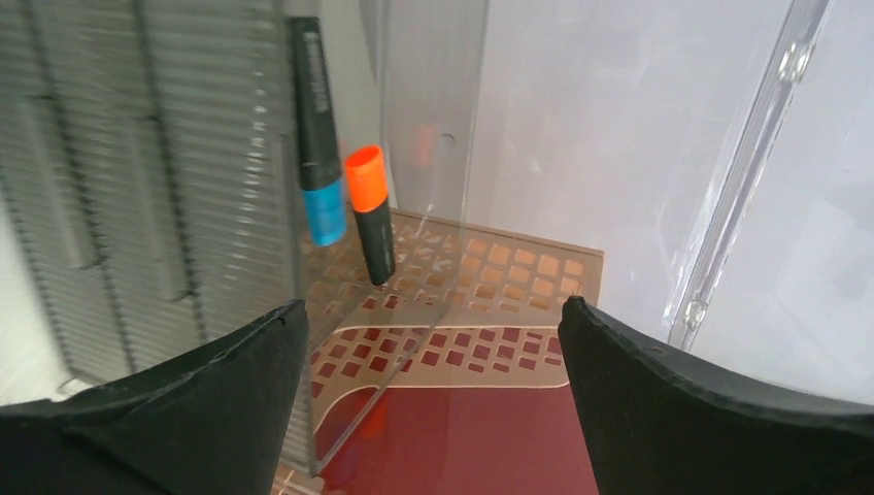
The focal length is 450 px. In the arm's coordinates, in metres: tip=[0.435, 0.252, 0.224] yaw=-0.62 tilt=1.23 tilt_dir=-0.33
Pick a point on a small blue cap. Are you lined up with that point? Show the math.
Small blue cap: pixel (323, 200)
Spot straight below the gripper: (33, 207)
Offset right in the image ≈ 0.057 m
Offset up in the image ≈ -0.004 m
Image right, in the arm's axes = (cos(yaw), sin(yaw)) = (cos(-0.62), sin(-0.62)) = (0.814, -0.581)
Image up, in the arm's axes = (-sin(yaw), cos(yaw)) = (0.581, 0.814)
Move = offset right · image right + offset up · image up = 0.057 · (0.814, -0.581) + (-0.004) · (0.581, 0.814) = (0.044, -0.036) m
Goal = tip + move = (0.435, 0.252) + (0.044, -0.036) = (0.479, 0.216) m
Length of the move = √(0.044² + (-0.036)²) = 0.057 m
Lined up (within 0.02 m)? 0.057 ≥ 0.02, so no
